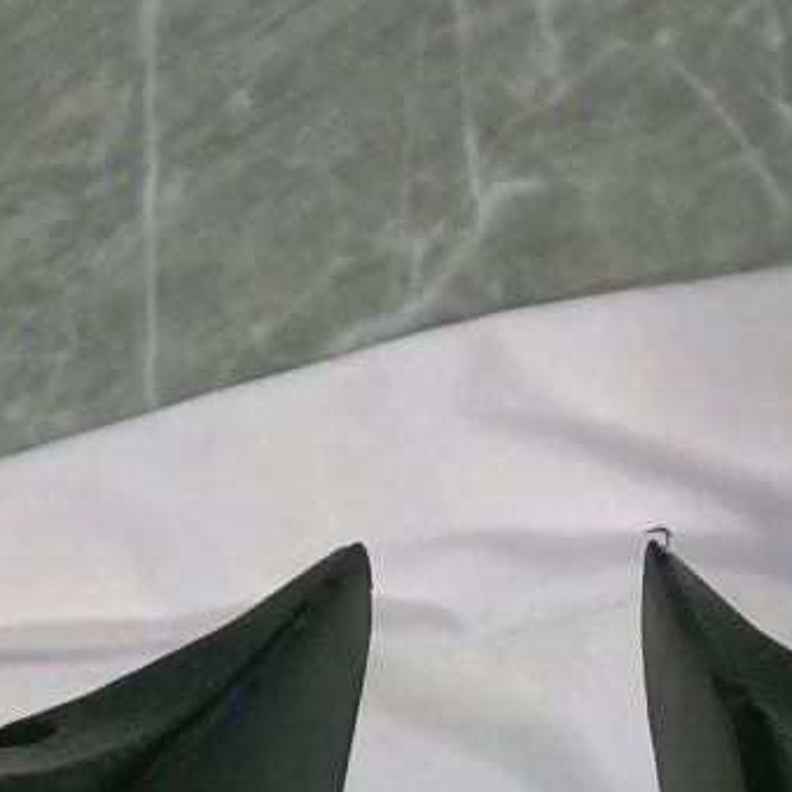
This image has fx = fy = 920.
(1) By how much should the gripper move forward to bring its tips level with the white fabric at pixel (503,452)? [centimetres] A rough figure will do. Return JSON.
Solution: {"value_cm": 10}
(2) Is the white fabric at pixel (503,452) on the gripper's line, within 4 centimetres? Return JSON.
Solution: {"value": false}
